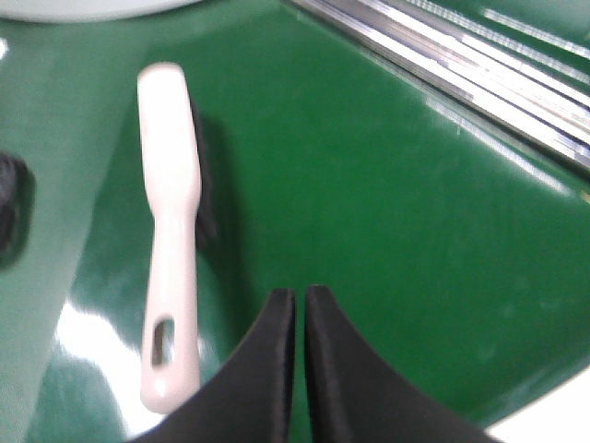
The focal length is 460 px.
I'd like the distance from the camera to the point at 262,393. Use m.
~0.070 meters
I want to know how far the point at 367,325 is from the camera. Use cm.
~28.7 centimeters
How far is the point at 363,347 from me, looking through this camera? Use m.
~0.086 meters
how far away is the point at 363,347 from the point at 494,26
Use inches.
~17.9 inches
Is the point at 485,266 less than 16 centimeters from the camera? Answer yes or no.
No
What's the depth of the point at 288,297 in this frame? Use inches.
~4.3 inches
